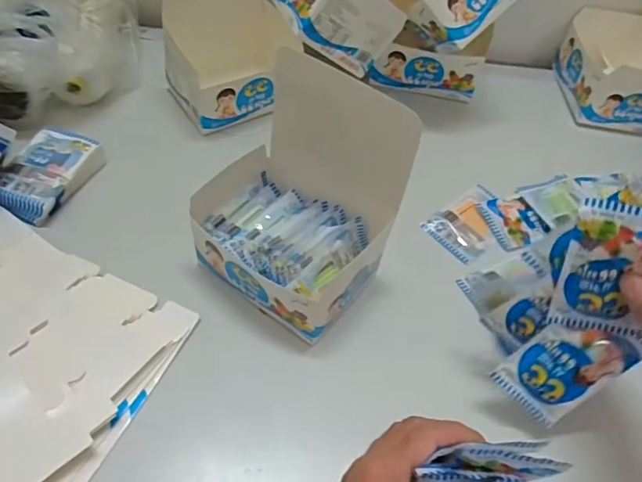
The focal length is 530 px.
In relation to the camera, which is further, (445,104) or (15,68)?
(445,104)

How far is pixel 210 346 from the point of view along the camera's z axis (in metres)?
0.458

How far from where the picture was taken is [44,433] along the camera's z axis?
382 mm

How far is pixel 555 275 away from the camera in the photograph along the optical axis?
37.4 centimetres

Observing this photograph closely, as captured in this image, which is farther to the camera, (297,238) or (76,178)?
(76,178)

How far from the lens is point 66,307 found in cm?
44.3

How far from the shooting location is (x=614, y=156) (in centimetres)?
70.9

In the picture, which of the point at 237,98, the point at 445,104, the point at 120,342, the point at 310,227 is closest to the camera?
the point at 120,342

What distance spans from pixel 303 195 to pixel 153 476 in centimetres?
27.5

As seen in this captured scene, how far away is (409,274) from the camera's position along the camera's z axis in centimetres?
52.7

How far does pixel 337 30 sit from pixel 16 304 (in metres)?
0.424

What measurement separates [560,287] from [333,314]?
0.180 metres

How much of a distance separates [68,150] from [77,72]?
107 millimetres

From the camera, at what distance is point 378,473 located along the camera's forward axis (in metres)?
0.325

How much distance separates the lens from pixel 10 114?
58.1 centimetres

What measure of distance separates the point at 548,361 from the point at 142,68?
57.3cm

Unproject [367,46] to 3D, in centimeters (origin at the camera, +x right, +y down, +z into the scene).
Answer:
(5.5, -22.8, 61.7)

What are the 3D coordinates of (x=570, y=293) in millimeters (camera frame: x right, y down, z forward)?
(177, 37, 373)

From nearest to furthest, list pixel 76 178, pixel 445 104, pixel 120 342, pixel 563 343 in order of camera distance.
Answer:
pixel 563 343 → pixel 120 342 → pixel 76 178 → pixel 445 104

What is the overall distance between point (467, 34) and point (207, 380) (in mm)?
446

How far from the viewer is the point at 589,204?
0.344 metres

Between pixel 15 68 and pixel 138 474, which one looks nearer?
pixel 138 474

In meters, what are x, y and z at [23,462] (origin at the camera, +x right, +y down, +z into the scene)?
(-0.209, 0.156, 0.370)
